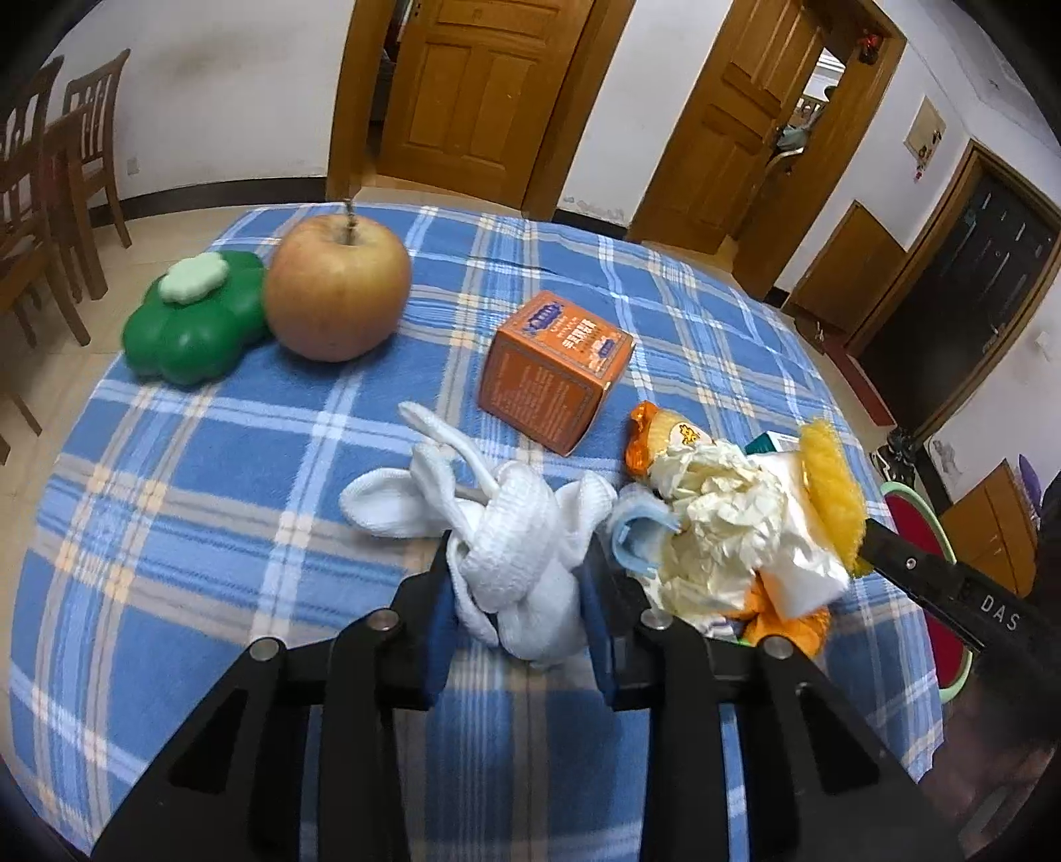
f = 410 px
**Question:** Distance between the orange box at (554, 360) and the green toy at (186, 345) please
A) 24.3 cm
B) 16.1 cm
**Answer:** B

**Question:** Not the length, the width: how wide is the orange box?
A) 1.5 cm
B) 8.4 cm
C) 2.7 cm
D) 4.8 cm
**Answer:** D

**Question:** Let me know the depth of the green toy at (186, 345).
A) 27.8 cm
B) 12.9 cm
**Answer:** B

